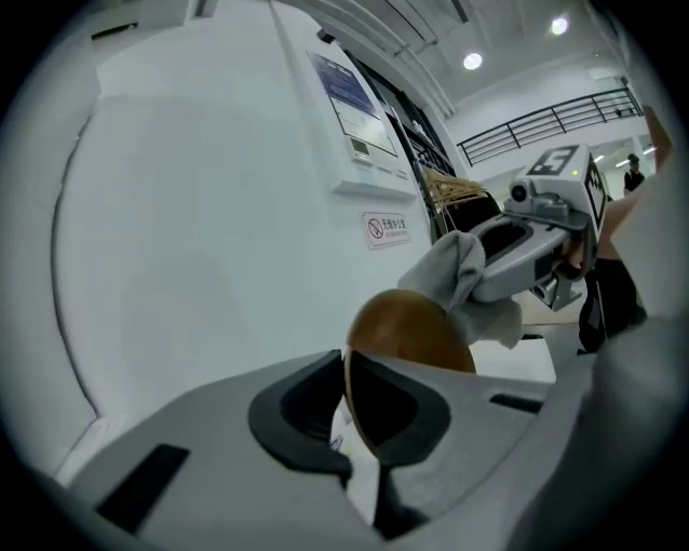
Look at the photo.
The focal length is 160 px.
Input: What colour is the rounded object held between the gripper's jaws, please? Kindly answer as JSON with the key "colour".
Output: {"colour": "brown"}
Input: Depth estimate for the plain white wall at (193, 236), please.
Output: 210 millimeters
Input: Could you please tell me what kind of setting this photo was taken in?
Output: Indoors, in a white-walled room
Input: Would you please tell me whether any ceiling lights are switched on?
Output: Yes, they are on
Input: camera to the round brown bowl at (416, 328) distance pls
Output: 133 millimeters
Input: Distance from camera to the spot at pixel (470, 198) minus distance to the spot at pixel (244, 264): what is it?
Output: 547 millimeters
Input: From this vantage point, how far off is the spot at pixel (376, 164)?
Output: 463 millimeters
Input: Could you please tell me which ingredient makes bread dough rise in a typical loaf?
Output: Yeast
